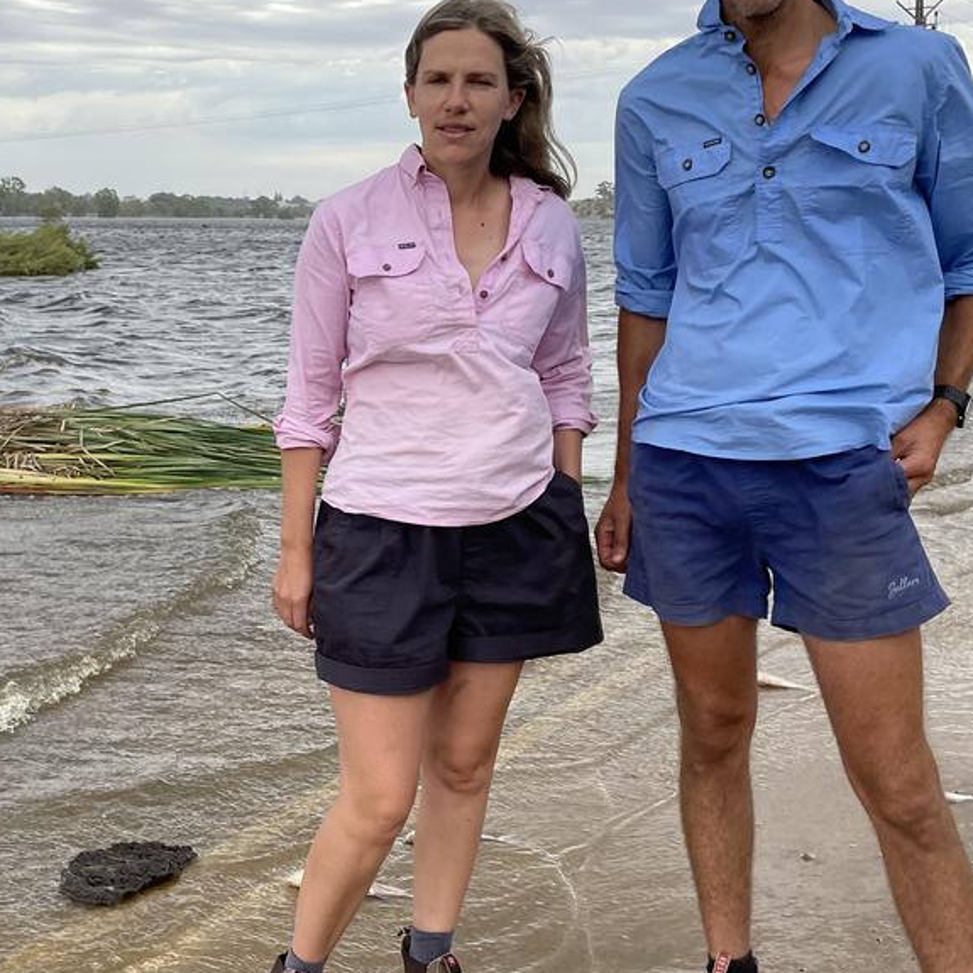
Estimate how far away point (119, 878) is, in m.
4.090
